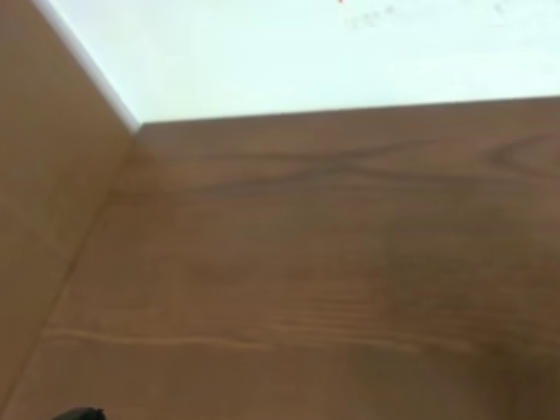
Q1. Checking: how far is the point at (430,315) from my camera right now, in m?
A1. about 0.575 metres

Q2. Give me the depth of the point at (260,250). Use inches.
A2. about 27.8 inches

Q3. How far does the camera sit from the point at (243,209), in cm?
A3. about 75.6 centimetres

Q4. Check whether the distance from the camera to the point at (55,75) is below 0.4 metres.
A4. no

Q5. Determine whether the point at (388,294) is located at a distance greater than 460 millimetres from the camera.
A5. yes

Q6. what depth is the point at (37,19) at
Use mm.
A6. about 775 millimetres

